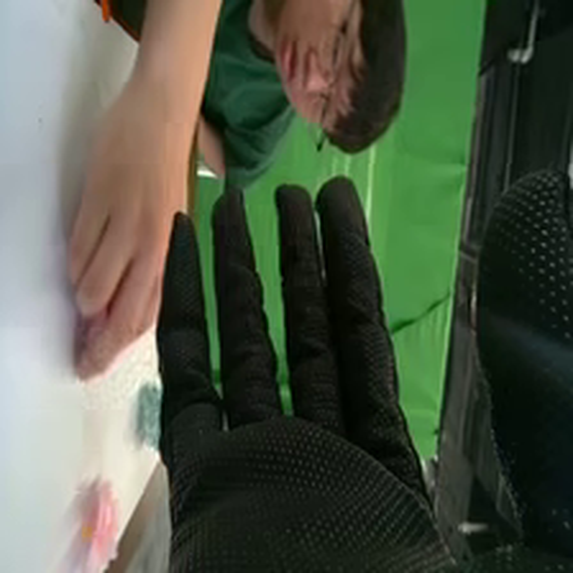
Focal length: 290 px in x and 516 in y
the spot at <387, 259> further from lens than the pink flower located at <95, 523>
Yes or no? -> yes
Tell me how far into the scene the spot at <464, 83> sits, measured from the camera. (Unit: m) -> 1.52 meters
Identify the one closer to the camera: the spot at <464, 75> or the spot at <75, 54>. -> the spot at <75, 54>
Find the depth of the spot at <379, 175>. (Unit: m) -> 1.59 meters
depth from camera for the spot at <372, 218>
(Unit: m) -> 1.59 meters
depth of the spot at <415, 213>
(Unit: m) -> 1.59 meters
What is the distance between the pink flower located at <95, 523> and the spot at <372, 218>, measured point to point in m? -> 1.51 meters
